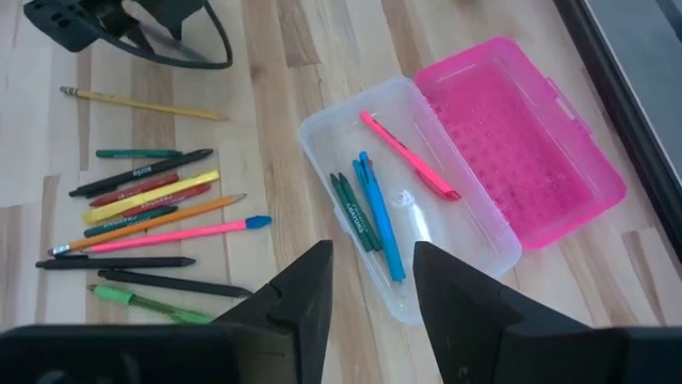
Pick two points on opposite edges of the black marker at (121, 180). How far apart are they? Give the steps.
True size ≈ 14.3 cm
Opposite edges: (72, 196), (212, 151)
Size in the image = sqrt((212 - 72)^2 + (196 - 151)^2) = 147 px
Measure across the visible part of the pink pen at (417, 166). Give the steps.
True size ≈ 13.4 cm
Opposite edges: (360, 113), (454, 200)
Size in the image = sqrt((454 - 360)^2 + (200 - 113)^2) = 128 px
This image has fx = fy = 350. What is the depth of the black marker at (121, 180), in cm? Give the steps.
Depth = focal length * true size / size in the image = 350 * 14.3 / 147 = 34.0 cm
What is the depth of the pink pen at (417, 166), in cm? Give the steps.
Depth = focal length * true size / size in the image = 350 * 13.4 / 128 = 36.6 cm
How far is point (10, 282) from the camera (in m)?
0.320
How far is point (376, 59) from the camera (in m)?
0.412
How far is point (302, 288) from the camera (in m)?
0.072
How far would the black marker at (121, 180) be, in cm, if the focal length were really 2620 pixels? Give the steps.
Depth = focal length * true size / size in the image = 2620 * 14.3 / 147 = 254.9 cm
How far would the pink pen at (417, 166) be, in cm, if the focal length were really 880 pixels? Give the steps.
Depth = focal length * true size / size in the image = 880 * 13.4 / 128 = 92.1 cm
